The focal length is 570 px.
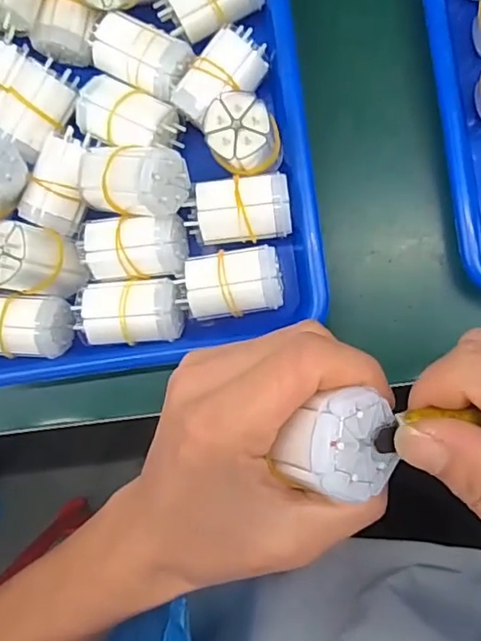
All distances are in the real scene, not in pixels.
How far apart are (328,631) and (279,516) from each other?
205 mm

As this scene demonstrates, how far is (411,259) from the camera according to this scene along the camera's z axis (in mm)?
358

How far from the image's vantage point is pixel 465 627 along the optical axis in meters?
0.392

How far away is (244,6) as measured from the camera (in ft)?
1.158

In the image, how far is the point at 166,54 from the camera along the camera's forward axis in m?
0.348

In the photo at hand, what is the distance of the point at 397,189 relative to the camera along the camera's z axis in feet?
1.180

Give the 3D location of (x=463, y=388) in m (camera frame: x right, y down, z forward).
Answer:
(0.072, 0.022, 0.178)

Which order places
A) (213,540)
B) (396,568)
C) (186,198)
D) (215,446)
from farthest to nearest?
(396,568) > (186,198) > (213,540) > (215,446)

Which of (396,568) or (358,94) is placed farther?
(396,568)

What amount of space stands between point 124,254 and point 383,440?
0.689ft

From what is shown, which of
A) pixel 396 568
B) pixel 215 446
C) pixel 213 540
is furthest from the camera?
pixel 396 568

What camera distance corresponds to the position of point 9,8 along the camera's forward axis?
33.9 cm

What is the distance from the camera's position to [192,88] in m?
0.344

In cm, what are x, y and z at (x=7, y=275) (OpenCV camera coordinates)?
(-13.1, -2.6, 33.5)

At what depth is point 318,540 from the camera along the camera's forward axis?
210 millimetres

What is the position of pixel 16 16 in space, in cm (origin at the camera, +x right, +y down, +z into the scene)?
(-13.3, -18.2, 34.5)

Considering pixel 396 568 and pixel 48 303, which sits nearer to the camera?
pixel 48 303

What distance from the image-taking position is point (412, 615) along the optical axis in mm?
394

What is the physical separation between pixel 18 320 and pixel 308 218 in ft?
0.624

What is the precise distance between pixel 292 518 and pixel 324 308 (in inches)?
6.29

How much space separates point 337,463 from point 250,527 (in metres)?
0.045

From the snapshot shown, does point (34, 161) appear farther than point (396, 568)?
No

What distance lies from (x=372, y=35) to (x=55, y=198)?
22.8cm
